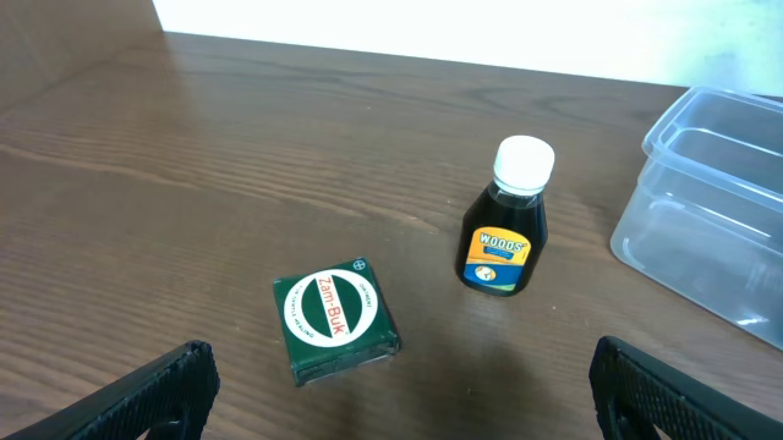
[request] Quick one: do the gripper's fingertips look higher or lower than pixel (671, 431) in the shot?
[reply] In the shot, the gripper's fingertips appear higher than pixel (671, 431).
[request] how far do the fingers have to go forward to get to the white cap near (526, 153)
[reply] Estimated 13.9 cm.
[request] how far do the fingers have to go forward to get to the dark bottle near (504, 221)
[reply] Estimated 14.1 cm.
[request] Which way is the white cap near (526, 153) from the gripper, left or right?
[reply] Right, that's it.
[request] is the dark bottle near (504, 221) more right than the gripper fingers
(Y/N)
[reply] Y
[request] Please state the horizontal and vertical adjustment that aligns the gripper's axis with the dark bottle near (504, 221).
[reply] You'd move 6.6 cm to the right and 3.2 cm down.
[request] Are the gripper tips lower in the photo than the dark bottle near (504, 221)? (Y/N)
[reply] Y.
